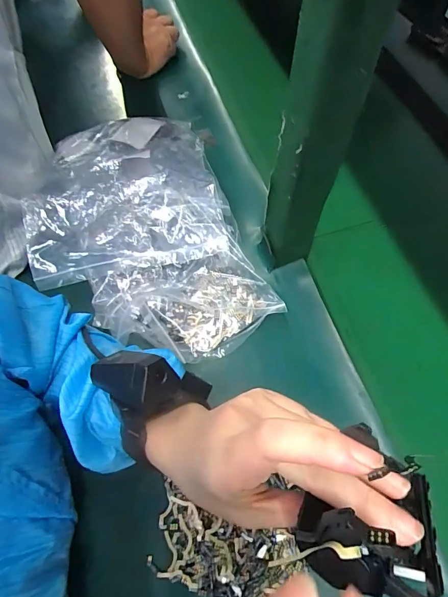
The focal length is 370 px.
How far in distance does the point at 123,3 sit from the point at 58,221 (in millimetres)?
327

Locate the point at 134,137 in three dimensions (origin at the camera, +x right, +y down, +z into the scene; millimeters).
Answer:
(-129, -232, 528)

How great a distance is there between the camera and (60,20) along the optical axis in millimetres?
843

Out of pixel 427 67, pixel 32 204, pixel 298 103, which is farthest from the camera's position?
pixel 427 67

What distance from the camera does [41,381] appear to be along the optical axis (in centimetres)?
31.5

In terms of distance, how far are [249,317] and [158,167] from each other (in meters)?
0.227

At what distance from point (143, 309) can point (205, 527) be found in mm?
232

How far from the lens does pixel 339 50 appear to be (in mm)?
244

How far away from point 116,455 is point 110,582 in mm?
138

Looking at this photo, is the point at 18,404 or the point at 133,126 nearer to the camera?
the point at 18,404

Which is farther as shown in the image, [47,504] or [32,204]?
[32,204]

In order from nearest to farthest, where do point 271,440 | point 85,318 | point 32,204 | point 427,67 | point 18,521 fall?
point 271,440, point 18,521, point 85,318, point 32,204, point 427,67

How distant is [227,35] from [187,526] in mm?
1285

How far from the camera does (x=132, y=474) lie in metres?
0.369

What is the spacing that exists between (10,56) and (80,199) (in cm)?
16.5

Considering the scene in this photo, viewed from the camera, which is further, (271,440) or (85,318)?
(85,318)

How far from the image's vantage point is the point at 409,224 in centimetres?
63.1

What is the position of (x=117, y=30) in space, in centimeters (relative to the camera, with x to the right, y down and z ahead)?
(-16.3, -40.8, 56.1)

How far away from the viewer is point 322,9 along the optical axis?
0.229m

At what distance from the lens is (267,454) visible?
0.512ft

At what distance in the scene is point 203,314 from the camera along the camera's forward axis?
43.6 centimetres

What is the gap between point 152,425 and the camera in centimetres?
25.9

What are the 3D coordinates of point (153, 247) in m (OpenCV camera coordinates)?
(-0.081, -0.058, 0.422)
